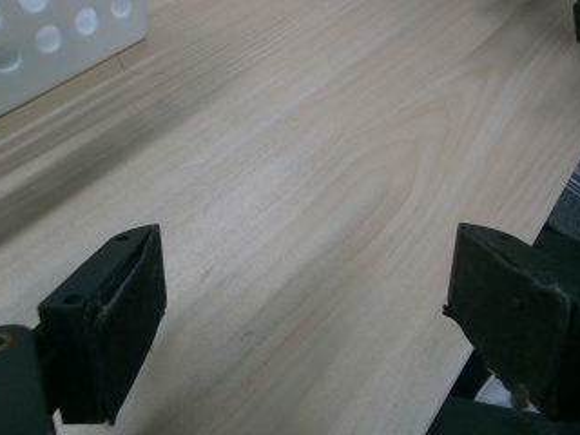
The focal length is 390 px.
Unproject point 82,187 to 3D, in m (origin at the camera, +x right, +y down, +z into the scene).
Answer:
(-0.071, -0.010, 0.131)

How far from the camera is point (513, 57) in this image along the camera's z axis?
22.1cm

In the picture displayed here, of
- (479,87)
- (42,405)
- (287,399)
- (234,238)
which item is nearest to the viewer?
(42,405)

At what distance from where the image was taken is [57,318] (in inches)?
2.40

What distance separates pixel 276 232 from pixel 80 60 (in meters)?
0.10

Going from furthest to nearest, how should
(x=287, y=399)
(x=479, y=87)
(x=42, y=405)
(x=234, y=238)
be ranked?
1. (x=479, y=87)
2. (x=234, y=238)
3. (x=287, y=399)
4. (x=42, y=405)

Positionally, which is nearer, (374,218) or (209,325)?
(209,325)

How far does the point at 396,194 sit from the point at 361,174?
16 millimetres

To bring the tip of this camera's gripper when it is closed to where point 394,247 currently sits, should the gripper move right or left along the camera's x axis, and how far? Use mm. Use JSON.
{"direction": "right", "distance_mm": 32}

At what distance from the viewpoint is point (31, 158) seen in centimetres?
13.2

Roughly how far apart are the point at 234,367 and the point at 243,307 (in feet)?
0.06

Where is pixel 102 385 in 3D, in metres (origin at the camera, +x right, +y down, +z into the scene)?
(-0.031, 0.028, 0.064)

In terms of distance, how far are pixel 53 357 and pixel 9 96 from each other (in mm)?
112

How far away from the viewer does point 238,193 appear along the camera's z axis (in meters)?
0.14

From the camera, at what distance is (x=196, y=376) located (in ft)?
0.37

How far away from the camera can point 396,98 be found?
7.27 inches

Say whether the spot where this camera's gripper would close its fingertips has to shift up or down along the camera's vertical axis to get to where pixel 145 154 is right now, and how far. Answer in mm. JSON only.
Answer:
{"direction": "up", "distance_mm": 30}

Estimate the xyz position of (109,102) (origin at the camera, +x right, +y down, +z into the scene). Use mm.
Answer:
(-70, -44, 149)

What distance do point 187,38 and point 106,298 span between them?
0.468 feet

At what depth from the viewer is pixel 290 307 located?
128 mm

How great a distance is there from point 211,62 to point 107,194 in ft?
0.25

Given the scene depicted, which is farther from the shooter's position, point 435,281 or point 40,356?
point 435,281

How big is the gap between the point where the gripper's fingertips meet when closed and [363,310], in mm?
35

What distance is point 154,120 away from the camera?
0.15m

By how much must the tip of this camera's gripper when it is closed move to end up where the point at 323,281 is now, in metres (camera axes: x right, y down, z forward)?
(0.005, 0.014, 0.020)

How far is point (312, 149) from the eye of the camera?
160 millimetres
